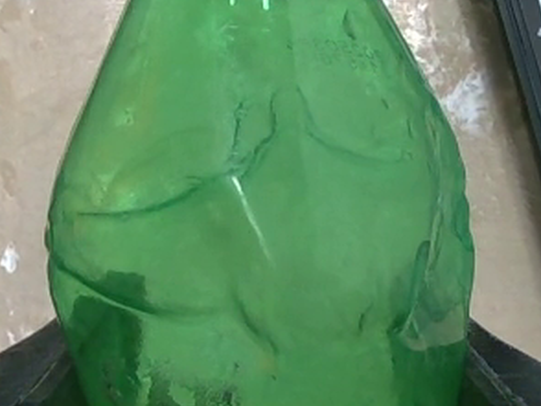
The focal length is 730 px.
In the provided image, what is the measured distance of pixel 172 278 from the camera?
8.1 cm

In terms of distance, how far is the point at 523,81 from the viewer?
25.4 centimetres

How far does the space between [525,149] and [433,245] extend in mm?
199

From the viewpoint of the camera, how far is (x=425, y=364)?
3.58 inches

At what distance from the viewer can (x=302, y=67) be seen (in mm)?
79

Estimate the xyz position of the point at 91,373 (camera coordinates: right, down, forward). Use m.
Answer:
(-0.023, 0.022, 0.092)

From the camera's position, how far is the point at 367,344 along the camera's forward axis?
8.4cm

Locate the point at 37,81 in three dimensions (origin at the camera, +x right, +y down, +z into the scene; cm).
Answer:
(-8.9, -4.6, 27.6)

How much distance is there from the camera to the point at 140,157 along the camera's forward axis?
3.20 inches

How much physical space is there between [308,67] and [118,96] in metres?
0.022

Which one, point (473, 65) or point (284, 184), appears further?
point (473, 65)

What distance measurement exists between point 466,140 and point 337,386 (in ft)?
0.669

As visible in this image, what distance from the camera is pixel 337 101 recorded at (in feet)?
0.264

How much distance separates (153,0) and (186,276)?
3.1 cm

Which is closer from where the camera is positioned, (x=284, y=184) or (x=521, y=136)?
(x=284, y=184)

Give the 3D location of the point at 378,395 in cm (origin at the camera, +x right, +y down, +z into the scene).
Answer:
(1.3, 2.3, 8.7)

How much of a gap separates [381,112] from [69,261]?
0.042 m

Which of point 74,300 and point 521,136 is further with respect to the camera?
point 521,136

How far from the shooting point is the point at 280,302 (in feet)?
0.261

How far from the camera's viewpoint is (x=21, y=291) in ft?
0.891
